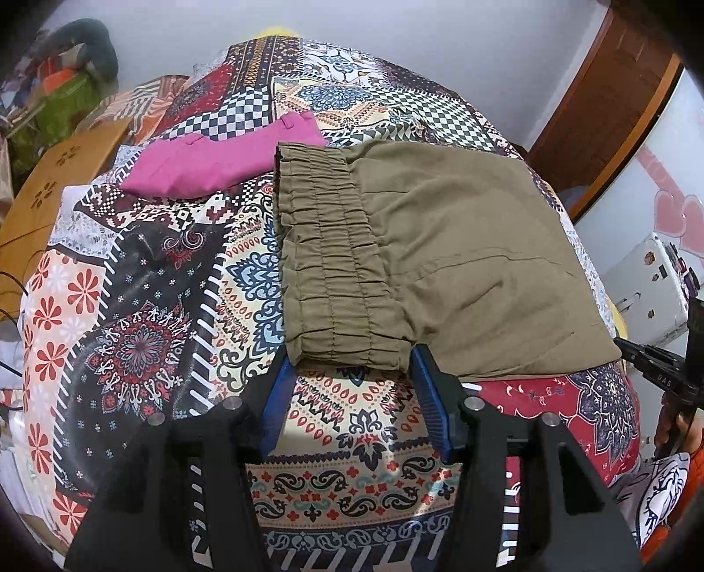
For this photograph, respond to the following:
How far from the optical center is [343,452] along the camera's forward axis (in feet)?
0.339

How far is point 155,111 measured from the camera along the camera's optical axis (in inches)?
19.02

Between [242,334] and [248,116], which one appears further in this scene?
[248,116]

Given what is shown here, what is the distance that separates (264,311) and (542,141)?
8.219 ft

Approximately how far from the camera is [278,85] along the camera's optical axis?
368 millimetres

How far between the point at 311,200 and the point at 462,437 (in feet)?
0.488

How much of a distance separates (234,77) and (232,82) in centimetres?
2.0

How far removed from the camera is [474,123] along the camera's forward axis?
0.472 metres

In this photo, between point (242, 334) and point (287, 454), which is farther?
point (242, 334)

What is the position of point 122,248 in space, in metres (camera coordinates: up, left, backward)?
(0.031, 0.201, -0.170)

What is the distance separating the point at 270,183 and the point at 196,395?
0.170 m

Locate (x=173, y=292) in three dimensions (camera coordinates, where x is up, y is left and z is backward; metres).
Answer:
(-0.007, 0.146, -0.184)

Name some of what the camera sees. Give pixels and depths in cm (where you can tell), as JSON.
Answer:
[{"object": "white case", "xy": [647, 286]}, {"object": "big bed", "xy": [145, 282], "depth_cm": 18.1}, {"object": "pants", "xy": [462, 264], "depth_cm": 15.7}, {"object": "wooden table", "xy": [53, 194]}, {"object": "pink cloth", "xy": [220, 163], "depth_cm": 25.7}]

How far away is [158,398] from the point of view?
0.118 m

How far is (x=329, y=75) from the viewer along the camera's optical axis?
0.451 m

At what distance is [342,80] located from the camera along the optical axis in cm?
46.1

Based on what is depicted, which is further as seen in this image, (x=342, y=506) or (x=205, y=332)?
(x=205, y=332)

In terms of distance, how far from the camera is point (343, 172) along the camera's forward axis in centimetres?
19.0
